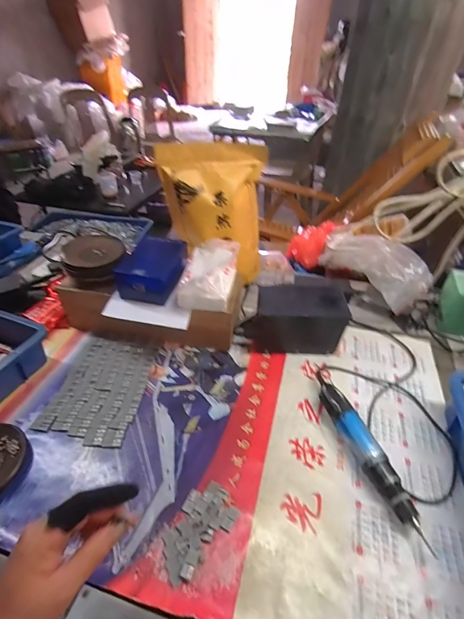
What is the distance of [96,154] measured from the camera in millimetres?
1661

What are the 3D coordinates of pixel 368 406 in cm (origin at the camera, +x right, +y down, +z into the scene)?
(23.0, 16.4, 56.6)

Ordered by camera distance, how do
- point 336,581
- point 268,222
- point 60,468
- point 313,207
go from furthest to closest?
point 313,207
point 268,222
point 60,468
point 336,581

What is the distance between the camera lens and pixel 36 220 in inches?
61.65

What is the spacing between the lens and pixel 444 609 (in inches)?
14.24

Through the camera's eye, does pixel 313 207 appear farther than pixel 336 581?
Yes

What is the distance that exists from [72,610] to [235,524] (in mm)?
189

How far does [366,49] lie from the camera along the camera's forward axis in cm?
148.5

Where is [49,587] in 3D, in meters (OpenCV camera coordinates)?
(-0.140, 0.213, 0.257)

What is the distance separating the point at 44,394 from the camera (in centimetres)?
57.3

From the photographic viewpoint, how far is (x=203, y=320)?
661 mm

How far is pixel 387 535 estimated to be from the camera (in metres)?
0.416

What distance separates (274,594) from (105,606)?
0.177 meters

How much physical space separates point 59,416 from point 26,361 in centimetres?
11.8

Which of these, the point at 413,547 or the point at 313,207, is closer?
the point at 413,547

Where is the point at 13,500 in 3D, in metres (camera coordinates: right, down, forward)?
(-0.285, 0.250, 0.438)

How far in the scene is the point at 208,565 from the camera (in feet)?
1.263

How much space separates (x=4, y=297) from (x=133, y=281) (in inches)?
14.17

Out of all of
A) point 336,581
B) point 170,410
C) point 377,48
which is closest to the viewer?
point 336,581

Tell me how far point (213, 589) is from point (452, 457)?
377mm

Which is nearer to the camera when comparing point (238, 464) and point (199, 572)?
point (199, 572)

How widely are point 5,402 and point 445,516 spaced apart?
66.9cm

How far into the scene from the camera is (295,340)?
25.64 inches
